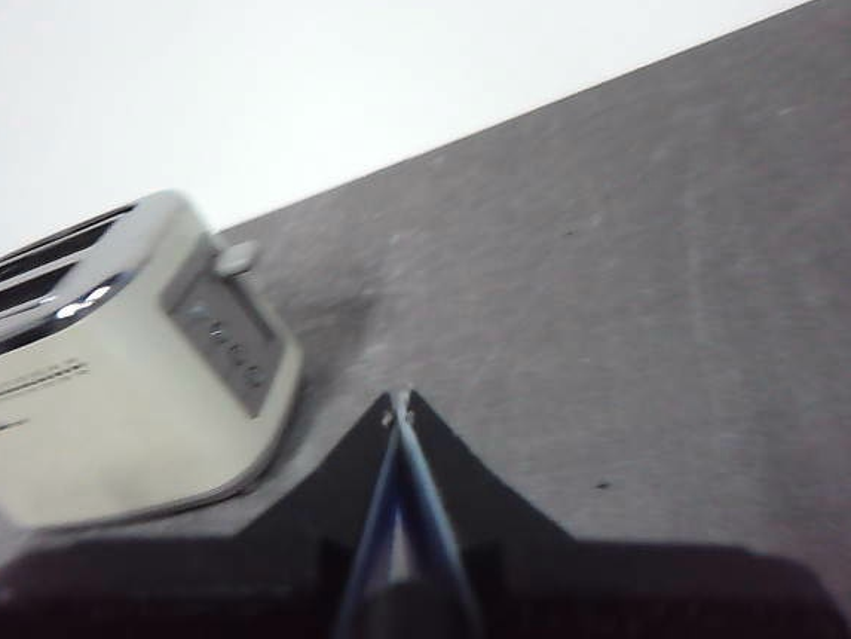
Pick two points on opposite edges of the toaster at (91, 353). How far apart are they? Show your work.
True span ≈ 21.2 cm
Edge pixels: (44, 239), (156, 511)
Span in the image = sqrt((156 - 44)^2 + (511 - 239)^2) = 294 px
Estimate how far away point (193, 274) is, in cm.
42.7
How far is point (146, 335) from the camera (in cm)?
38.8
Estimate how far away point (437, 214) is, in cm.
66.3
